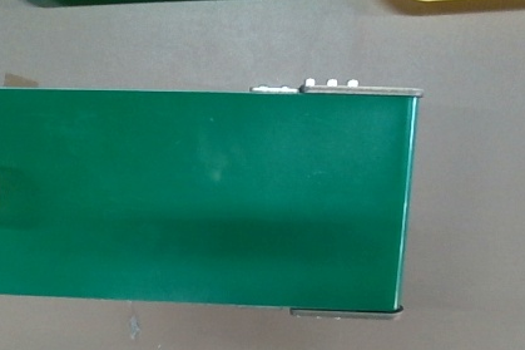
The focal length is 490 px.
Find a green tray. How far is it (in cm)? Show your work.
Position in the image: (238, 198)
Edges: (123, 92), (123, 299)
Span in pixels = 299 - 92 = 207 px
True span: about 14.7 cm
Distance from the camera = focal length * true span / span in pixels = 490 * 14.7 / 207 = 34.8 cm
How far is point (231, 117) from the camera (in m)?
0.325
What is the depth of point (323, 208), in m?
0.334
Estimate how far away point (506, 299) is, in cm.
41.0
